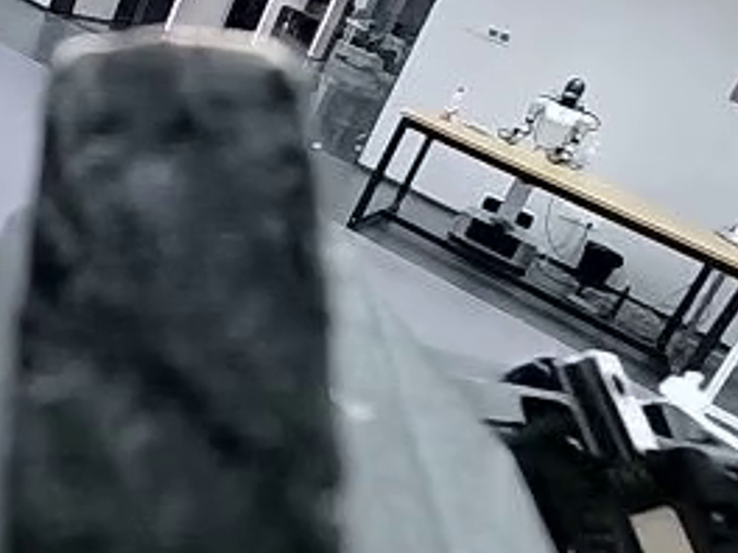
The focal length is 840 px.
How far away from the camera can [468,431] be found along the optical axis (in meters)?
0.08

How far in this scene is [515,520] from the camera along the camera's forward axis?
7.4 cm

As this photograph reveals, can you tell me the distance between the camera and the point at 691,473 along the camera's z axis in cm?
22.9

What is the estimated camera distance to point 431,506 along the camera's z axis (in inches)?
2.71
